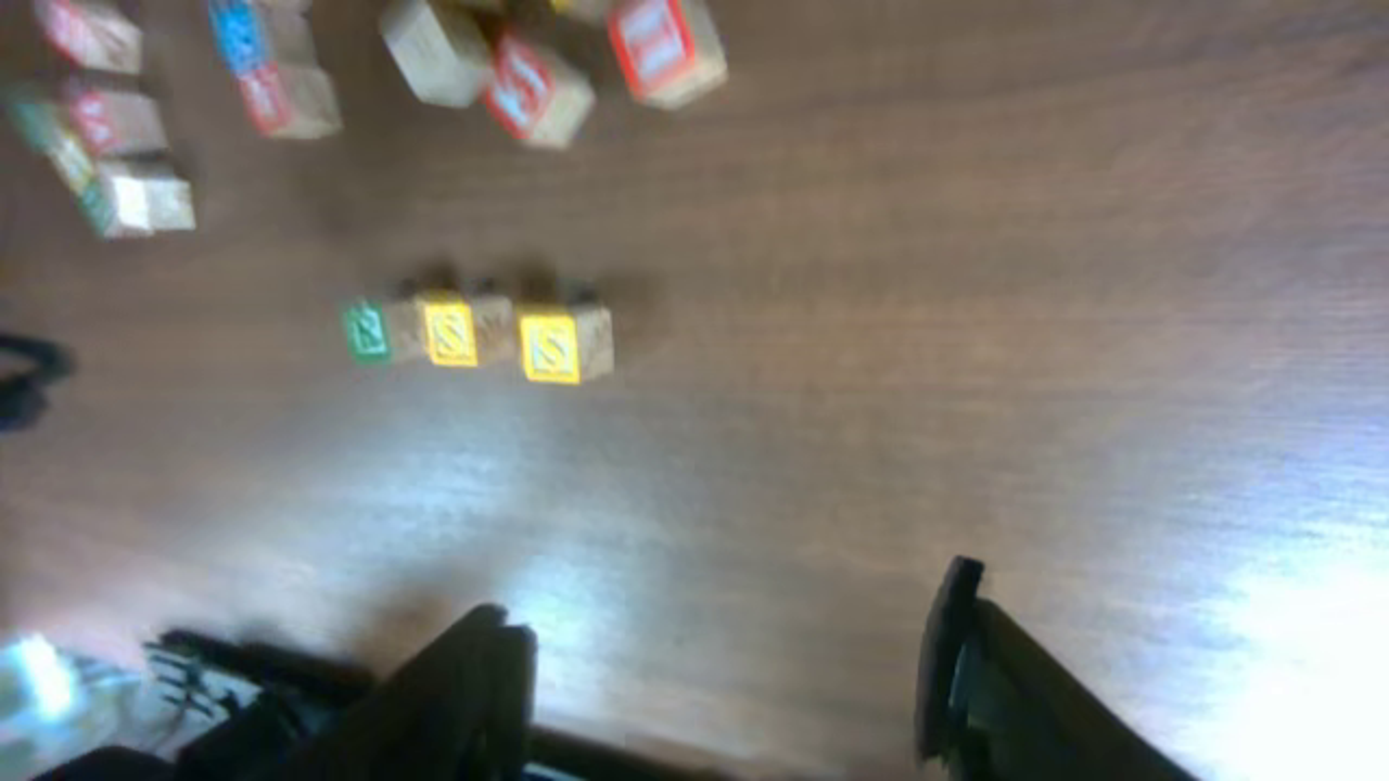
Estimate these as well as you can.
Please work out how wide the yellow-faced cube located at (567, 335) is. Give it in cm. Format: JSON
=> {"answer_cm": 4.0}
How far away does the yellow-faced cube located at (567, 335) sit from the point where this was shot, in cm? Format: JSON
=> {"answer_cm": 31.2}
